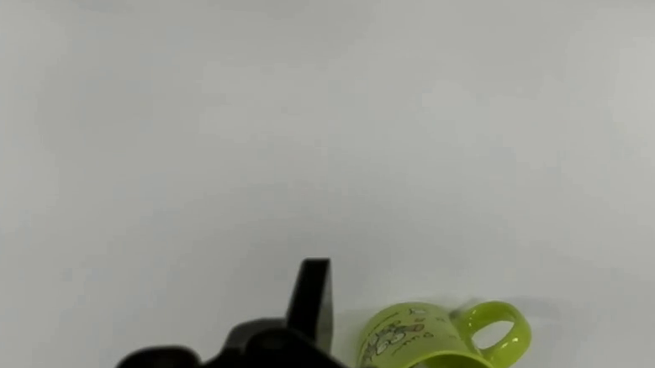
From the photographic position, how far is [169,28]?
0.41 m

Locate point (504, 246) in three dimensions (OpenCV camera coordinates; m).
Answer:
(0.131, 0.047, 0.447)

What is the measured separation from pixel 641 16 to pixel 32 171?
429mm

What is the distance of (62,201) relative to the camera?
0.42 m

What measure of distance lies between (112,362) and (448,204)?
258 mm

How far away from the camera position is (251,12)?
41.1cm

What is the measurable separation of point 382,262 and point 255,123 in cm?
13.3

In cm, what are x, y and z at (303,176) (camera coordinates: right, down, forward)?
(-1.6, -0.5, 42.8)

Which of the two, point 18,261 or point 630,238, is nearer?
point 18,261

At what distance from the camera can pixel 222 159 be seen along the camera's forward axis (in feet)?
1.38

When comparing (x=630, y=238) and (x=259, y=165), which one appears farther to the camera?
(x=630, y=238)

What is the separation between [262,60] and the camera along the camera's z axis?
1.364ft

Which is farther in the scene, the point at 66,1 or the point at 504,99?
the point at 504,99

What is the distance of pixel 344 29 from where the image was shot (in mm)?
417

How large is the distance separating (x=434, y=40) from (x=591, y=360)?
10.86 inches

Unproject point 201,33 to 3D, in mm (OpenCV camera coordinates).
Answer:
(-80, -97, 410)

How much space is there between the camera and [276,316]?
0.44 metres

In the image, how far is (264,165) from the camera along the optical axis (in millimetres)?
425

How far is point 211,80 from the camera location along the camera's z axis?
41.5 cm

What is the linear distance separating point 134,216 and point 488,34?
0.27 metres

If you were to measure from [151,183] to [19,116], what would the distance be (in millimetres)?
88
